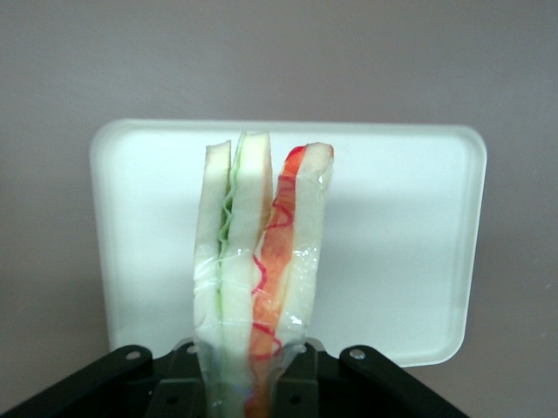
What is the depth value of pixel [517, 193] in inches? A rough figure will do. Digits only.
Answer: 15
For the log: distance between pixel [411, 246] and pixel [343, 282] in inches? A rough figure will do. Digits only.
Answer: 3
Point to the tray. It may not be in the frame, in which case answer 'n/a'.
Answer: [400, 252]
